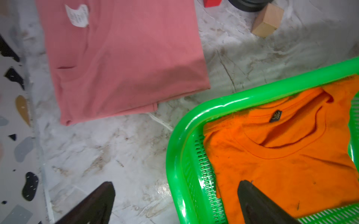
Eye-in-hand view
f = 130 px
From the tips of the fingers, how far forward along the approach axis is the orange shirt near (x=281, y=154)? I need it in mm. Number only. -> 91
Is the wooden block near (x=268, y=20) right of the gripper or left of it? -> right
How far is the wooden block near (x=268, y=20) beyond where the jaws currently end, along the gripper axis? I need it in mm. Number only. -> 182
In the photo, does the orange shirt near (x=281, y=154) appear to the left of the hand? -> no
